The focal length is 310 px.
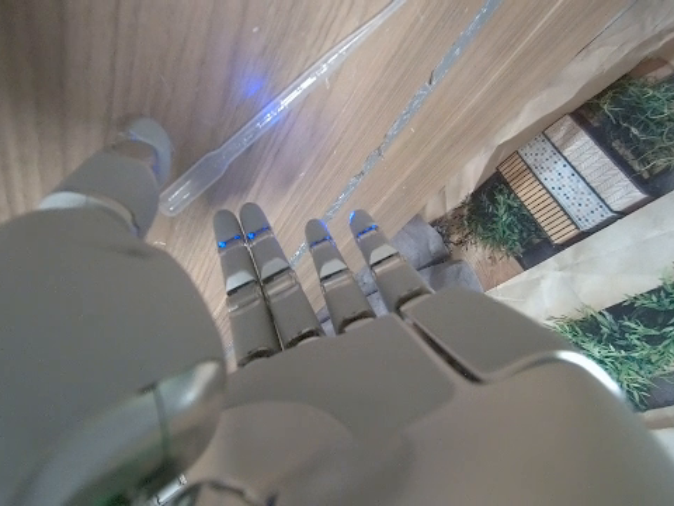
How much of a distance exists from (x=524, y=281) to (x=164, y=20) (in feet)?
1.54

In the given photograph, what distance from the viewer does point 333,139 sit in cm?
21.4

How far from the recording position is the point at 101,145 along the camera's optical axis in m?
0.11

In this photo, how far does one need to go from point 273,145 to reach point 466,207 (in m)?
0.38

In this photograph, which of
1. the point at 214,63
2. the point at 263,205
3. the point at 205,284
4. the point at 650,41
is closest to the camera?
the point at 214,63

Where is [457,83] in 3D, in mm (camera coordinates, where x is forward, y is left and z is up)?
(267, -93, 123)

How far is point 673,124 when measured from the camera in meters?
0.36

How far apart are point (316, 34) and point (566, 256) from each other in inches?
16.04

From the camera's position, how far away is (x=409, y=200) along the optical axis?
17.55 inches

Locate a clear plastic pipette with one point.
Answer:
(278, 103)

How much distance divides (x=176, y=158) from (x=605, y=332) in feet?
1.60

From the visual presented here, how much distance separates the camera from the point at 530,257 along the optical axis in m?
0.44

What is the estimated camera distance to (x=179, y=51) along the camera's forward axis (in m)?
0.11

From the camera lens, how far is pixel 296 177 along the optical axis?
0.22 meters

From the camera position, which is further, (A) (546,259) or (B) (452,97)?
(A) (546,259)

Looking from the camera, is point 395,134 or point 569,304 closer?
point 395,134

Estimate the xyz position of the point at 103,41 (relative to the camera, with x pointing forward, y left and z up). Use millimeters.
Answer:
(91, 73, 60)

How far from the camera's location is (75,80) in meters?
0.09
